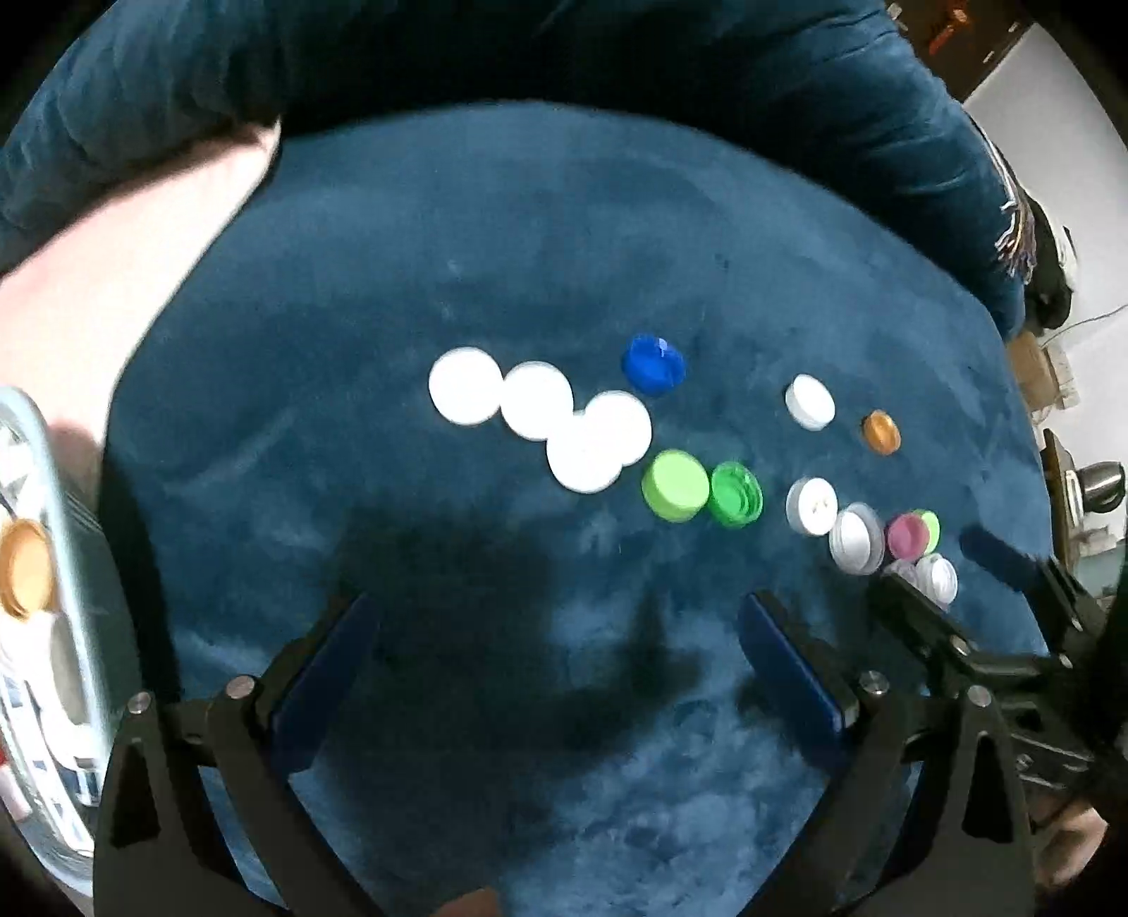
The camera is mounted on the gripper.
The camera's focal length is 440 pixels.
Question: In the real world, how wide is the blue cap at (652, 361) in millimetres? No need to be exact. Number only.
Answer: 30

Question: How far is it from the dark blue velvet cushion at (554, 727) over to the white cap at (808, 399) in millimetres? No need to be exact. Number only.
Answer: 222

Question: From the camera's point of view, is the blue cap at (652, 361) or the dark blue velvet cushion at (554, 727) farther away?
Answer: blue cap

